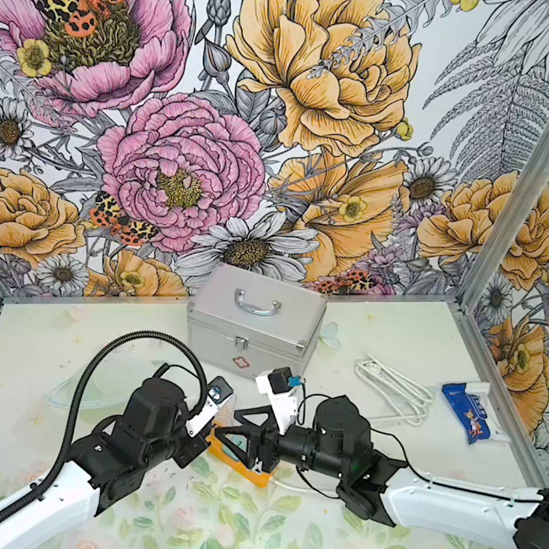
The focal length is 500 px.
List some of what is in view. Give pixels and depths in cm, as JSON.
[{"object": "white power strip cable", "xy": [409, 401], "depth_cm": 103.1}, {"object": "blue snack packet", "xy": [470, 410], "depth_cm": 99.7}]
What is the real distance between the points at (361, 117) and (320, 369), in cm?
51.3
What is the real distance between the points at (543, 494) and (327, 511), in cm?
45.4
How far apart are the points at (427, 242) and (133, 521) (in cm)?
88.7
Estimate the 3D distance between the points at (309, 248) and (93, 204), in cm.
49.6
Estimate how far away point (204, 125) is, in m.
0.938
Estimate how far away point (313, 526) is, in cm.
88.3
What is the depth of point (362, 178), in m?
1.020
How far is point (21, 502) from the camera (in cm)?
50.6
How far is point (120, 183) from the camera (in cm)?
103.2
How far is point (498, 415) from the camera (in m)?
1.040
